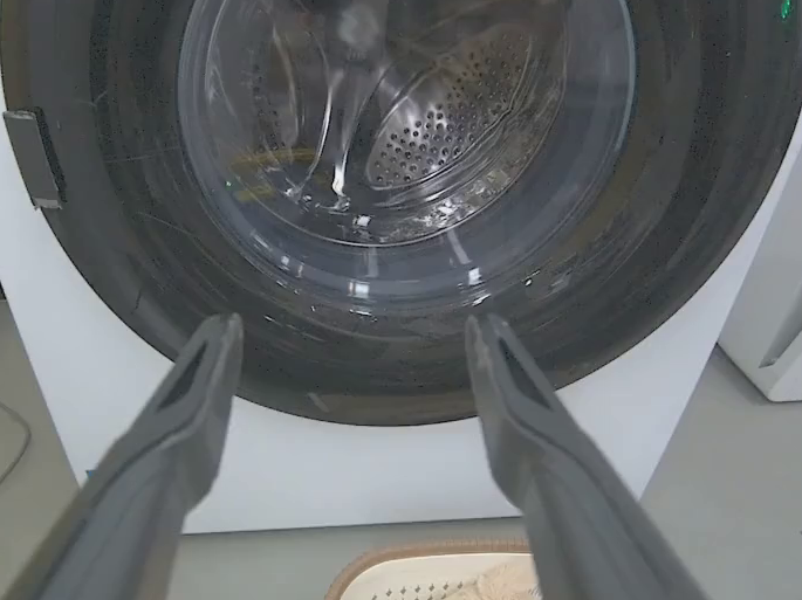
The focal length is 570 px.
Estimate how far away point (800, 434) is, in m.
0.801
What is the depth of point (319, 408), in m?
0.482
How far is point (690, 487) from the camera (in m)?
0.731
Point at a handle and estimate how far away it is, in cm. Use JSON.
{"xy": [34, 159], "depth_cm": 35.1}
